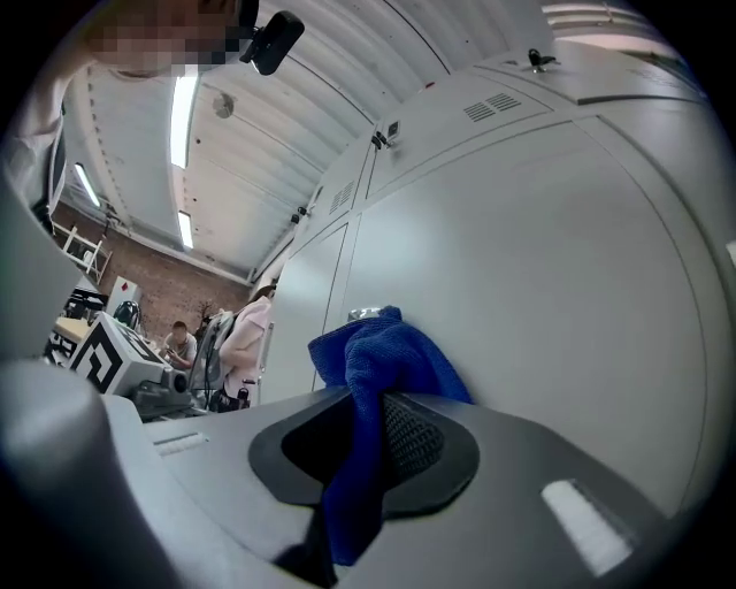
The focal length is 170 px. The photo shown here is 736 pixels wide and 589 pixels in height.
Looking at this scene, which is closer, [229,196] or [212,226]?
[229,196]

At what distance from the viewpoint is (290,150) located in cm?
132.0

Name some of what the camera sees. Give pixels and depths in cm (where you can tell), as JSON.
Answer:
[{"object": "cloth", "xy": [374, 357], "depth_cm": 10.0}, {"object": "door", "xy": [541, 266]}]

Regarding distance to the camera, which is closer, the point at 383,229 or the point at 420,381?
the point at 420,381

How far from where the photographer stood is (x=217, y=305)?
332.0 centimetres

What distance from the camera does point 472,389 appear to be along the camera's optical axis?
0.080 metres

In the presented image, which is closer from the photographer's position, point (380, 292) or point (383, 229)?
point (380, 292)

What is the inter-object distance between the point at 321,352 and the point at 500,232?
5.93 inches

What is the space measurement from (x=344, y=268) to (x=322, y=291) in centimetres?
4.8

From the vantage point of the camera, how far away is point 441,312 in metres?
0.107

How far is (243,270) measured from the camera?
3735mm

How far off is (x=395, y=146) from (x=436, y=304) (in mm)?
301

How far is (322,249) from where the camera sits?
285 millimetres

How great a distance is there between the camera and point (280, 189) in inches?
69.43

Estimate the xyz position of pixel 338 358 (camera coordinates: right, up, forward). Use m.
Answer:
(-0.022, -0.045, 0.122)

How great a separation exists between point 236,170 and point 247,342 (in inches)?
83.25

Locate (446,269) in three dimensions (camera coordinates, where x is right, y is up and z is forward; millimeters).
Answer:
(54, 18, 114)

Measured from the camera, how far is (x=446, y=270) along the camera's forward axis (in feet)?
0.371
